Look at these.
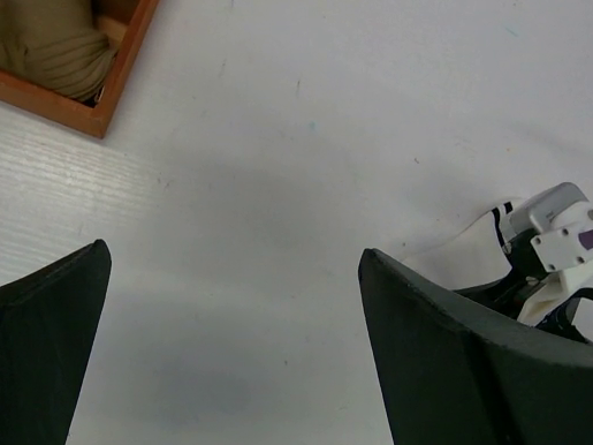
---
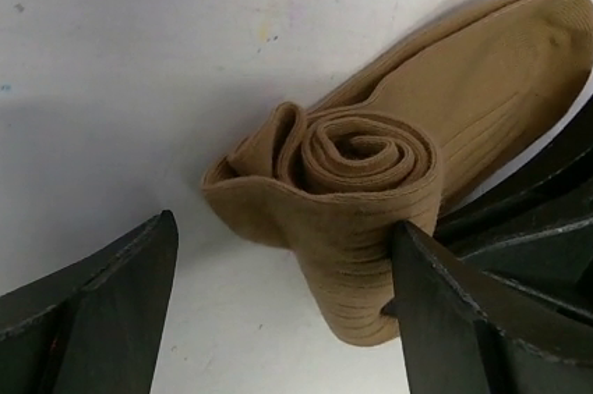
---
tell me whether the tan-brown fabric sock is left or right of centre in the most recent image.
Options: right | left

right

